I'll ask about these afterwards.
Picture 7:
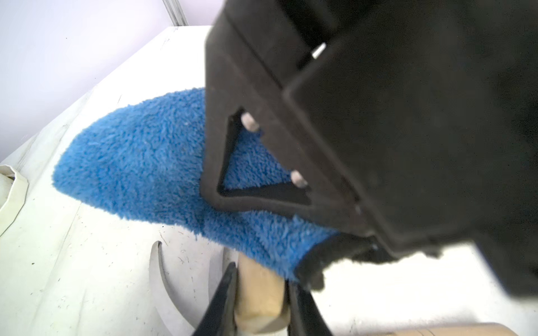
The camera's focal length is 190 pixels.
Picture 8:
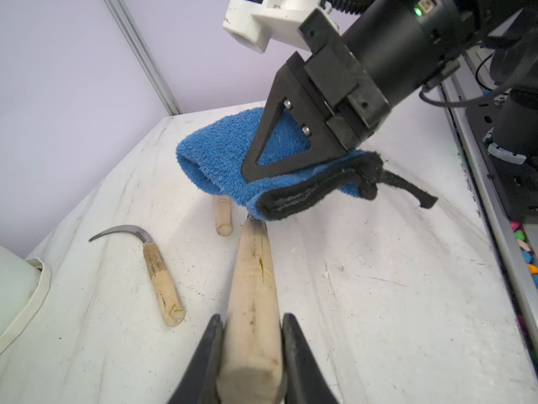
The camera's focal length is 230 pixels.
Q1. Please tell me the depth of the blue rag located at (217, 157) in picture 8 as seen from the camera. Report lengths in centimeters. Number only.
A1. 18.8

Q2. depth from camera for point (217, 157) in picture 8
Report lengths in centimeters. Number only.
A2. 18.8

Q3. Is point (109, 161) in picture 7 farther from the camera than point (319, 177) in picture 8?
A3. no

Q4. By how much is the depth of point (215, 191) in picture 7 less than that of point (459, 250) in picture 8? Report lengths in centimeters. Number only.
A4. 14.1

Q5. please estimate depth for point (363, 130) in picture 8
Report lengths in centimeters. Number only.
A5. 12.6

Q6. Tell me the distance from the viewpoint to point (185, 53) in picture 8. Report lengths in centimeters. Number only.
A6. 62.5

